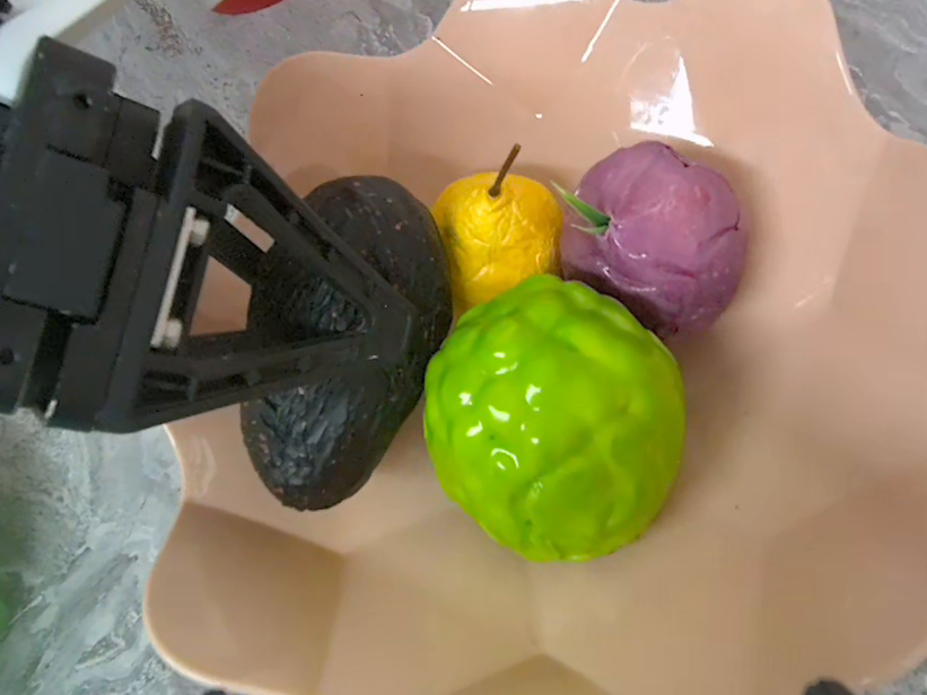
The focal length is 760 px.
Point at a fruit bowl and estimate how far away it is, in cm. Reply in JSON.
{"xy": [530, 684], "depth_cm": 19.2}
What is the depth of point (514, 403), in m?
0.19
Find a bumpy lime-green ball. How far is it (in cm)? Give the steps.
Position in the image: (552, 378)
Edges: (457, 327), (656, 514)
Apparent size = sqrt((656 - 457)**2 + (514 - 327)**2) = 273 px
True size ~ 7.1 cm
Depth = focal length * true size / apparent size = 760 * 7.1 / 273 = 19.8 cm
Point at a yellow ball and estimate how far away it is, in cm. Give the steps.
Position in the image: (499, 232)
Edges: (445, 249), (561, 221)
Apparent size = sqrt((561 - 445)**2 + (249 - 221)**2) = 119 px
True size ~ 3.7 cm
Depth = focal length * true size / apparent size = 760 * 3.7 / 119 = 23.6 cm
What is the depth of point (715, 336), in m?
0.25
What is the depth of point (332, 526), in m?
0.24
